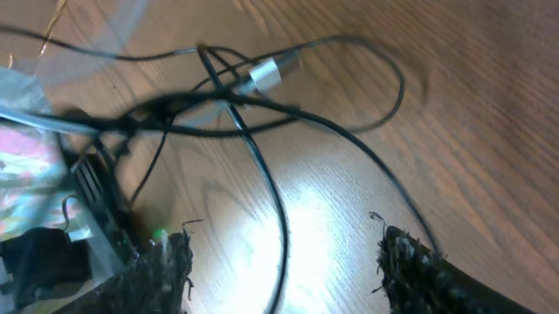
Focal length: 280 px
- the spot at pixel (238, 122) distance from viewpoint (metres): 0.394
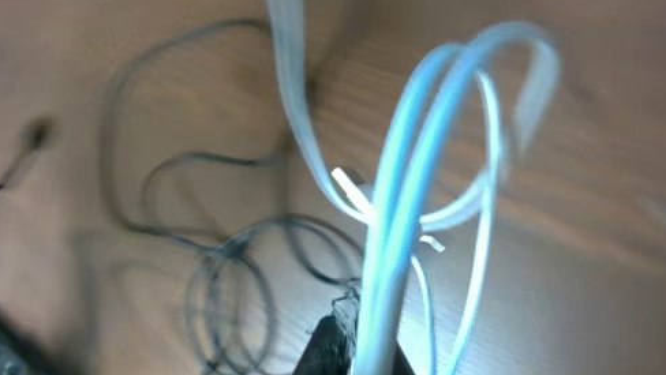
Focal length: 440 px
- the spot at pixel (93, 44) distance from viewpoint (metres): 0.580
